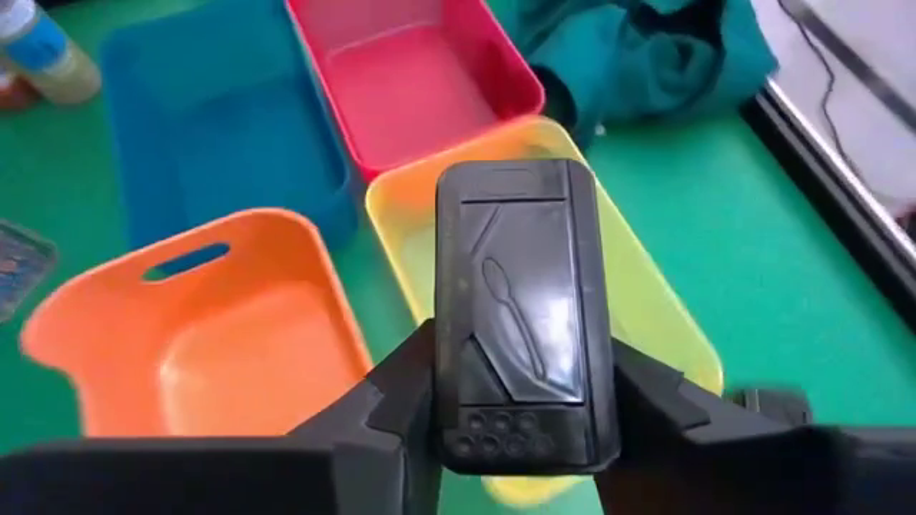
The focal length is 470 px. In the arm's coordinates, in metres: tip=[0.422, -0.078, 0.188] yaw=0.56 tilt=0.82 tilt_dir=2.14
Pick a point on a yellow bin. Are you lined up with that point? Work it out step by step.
Yellow bin: pixel (659, 322)
Going straight down, the gripper lands at: (509, 338)
Offset right in the picture ≈ 0.096 m
Offset up in the picture ≈ 0.052 m
Picture right, in the arm's axes = (cos(yaw), sin(yaw)) = (cos(0.56), sin(0.56)) = (0.847, 0.531)
Picture up, in the arm's axes = (-sin(yaw), cos(yaw)) = (-0.531, 0.847)
Move = offset right × picture right + offset up × picture up = 0.096 × (0.847, 0.531) + 0.052 × (-0.531, 0.847) = (0.054, 0.095) m
Goal = tip + move = (0.422, -0.078) + (0.054, 0.095) = (0.476, 0.017) m
Length of the move = √(0.054² + 0.095²) = 0.109 m
Lined up (within 0.02 m)? 0.109 ≥ 0.02, so no
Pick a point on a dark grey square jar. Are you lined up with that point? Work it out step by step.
Dark grey square jar: pixel (523, 306)
Going straight down, the gripper lands at: (509, 338)
Offset right in the picture ≈ 0.000 m
Offset up in the picture ≈ -0.004 m
Picture right, in the arm's axes = (cos(yaw), sin(yaw)) = (cos(0.56), sin(0.56)) = (0.847, 0.531)
Picture up, in the arm's axes = (-sin(yaw), cos(yaw)) = (-0.531, 0.847)
Move = offset right × picture right + offset up × picture up = 0.000 × (0.847, 0.531) + (-0.004) × (-0.531, 0.847) = (0.002, -0.003) m
Goal = tip + move = (0.422, -0.078) + (0.002, -0.003) = (0.424, -0.081) m
Length of the move = √(0.002² + (-0.003)²) = 0.004 m
Lined up (within 0.02 m)? 0.004 < 0.02, so yes
